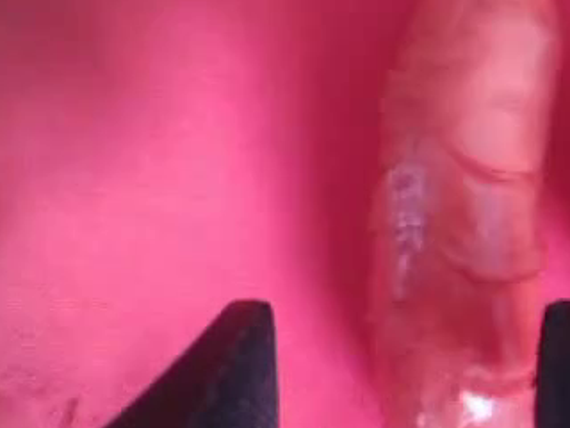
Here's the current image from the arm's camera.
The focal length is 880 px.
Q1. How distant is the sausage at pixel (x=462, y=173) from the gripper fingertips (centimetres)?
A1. about 3.1 cm

